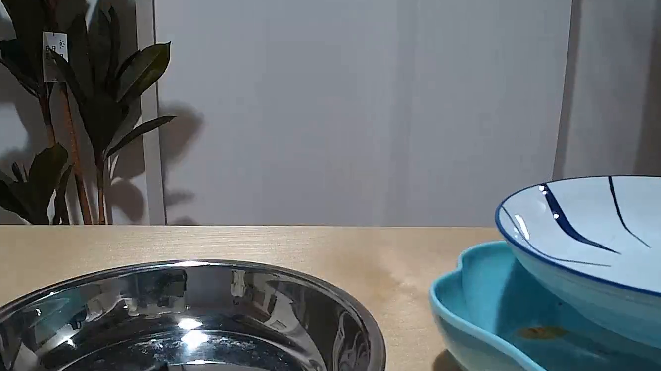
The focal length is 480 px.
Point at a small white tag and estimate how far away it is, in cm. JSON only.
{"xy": [52, 41], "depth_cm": 114.1}
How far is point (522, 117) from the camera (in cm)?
149.4
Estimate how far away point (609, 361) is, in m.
0.244
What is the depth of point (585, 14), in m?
1.597
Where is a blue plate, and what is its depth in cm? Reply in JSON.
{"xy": [571, 347], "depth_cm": 25.6}
